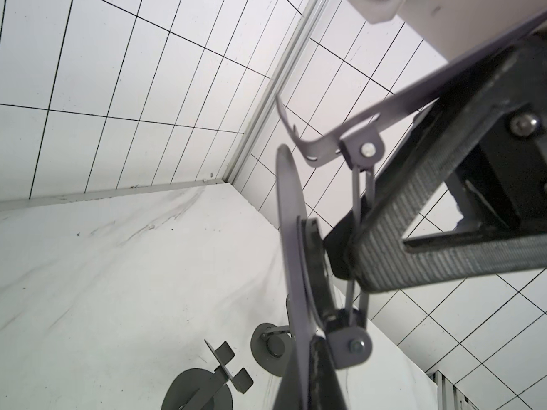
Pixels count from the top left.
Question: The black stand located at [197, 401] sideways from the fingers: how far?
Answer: Should be 11.2 cm to the left.

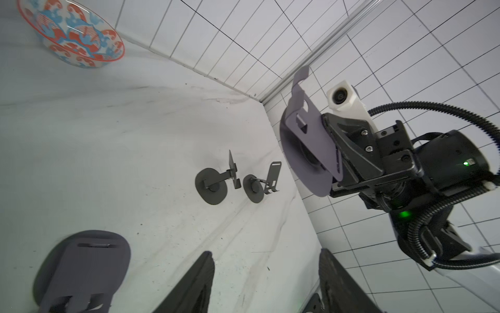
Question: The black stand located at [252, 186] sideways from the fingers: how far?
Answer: Should be 1.7 cm to the left.

